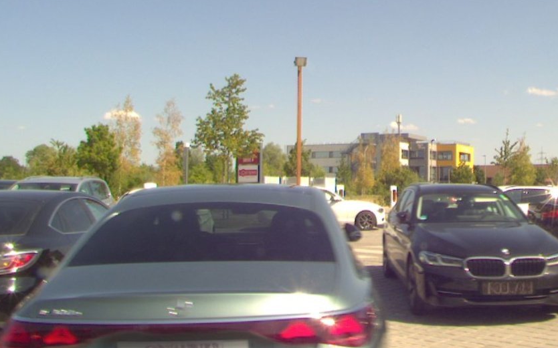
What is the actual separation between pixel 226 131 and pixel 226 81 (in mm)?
2403

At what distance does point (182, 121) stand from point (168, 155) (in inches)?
141

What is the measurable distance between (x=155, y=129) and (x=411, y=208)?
180ft

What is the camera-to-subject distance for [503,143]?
4635 centimetres

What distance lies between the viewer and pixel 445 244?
280 inches

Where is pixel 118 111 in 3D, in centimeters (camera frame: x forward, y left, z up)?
(6070, 1379, 533)

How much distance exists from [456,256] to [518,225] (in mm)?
1623

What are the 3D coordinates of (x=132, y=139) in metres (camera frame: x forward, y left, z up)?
(61.68, 12.85, 2.91)

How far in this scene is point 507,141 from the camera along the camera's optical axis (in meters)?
46.2

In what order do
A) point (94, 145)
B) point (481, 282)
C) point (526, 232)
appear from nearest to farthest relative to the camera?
point (481, 282)
point (526, 232)
point (94, 145)

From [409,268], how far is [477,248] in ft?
3.67

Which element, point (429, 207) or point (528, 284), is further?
point (429, 207)

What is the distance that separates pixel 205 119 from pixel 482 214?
20.7 m

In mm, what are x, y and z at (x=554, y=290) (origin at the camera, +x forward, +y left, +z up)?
(6677, -2944, -1206)

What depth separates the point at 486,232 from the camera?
7.18m

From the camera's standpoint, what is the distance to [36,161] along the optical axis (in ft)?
207

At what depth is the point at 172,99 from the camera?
2430 inches

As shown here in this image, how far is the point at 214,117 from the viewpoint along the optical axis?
29.7 meters

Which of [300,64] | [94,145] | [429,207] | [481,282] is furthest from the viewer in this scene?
[94,145]

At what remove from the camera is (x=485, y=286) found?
21.1ft

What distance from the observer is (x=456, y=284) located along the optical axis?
22.2 ft

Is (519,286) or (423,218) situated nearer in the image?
(519,286)

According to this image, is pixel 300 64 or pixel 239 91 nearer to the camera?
pixel 300 64
